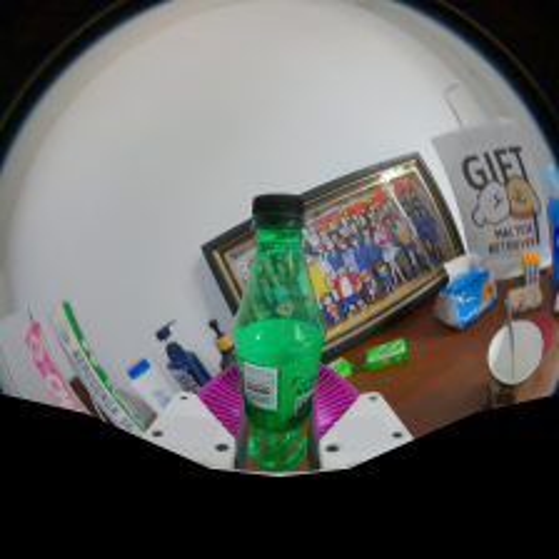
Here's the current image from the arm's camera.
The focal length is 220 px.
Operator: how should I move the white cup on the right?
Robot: Grip it lightly around the side and keep it upright, since it's open at the top and has something sticking out of it.
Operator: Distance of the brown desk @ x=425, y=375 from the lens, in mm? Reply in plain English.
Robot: The camera depth at the brown desk @ x=425, y=375 is 266 millimetres.
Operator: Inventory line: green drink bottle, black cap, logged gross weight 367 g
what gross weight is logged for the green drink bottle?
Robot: 367 g
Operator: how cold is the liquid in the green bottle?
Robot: Can't tell its temperature from a photo.
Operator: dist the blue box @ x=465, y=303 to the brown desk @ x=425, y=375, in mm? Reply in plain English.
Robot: The distance separating the blue box @ x=465, y=303 and the brown desk @ x=425, y=375 is roughly 155 millimetres.
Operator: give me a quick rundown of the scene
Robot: A green bottle with a black cap stands upright at the gripper, in front of a brown desk against a white wall. Behind it are a framed group picture and a bag printed with "GIFT" and two cartoon dogs. Pump bottles and upright boxes are on the left, with a blue tissue pack and a white cup on the right.
